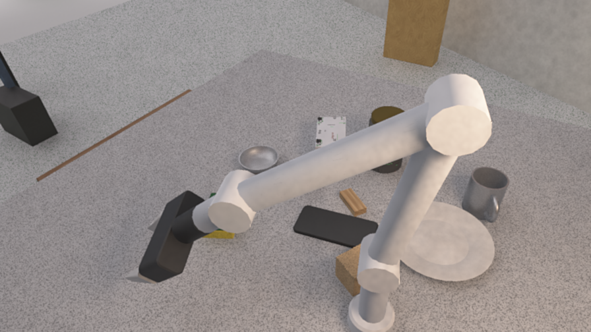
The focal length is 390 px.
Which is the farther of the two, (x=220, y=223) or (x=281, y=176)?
(x=220, y=223)

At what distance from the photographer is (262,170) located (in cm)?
88.7

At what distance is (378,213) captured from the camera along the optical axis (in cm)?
80.2

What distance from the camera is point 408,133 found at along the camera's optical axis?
1.191ft

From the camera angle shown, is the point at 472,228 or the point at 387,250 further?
the point at 472,228

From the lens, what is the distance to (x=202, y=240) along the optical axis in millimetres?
765

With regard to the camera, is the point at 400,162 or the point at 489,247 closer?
the point at 489,247

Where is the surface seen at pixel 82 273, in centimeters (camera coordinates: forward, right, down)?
(71.7, -39.2, 19.7)

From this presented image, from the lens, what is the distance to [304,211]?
803 millimetres

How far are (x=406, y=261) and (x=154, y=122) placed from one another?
30.94 inches

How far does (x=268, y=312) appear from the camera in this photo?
2.106 feet

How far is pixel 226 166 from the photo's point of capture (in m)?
0.94

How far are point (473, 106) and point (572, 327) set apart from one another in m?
0.50

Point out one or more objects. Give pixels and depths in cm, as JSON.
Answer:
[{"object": "plate", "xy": [449, 245], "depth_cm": 72.8}, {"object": "mug", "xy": [485, 197], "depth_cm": 74.1}, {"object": "phone", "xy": [333, 226], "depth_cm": 76.8}, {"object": "bowl", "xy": [258, 158], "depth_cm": 95.3}]

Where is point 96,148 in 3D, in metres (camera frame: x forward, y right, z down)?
(1.019, -0.519, -0.046)

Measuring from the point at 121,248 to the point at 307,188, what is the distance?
503mm

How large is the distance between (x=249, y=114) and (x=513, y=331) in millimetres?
803

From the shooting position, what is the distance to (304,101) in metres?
1.16
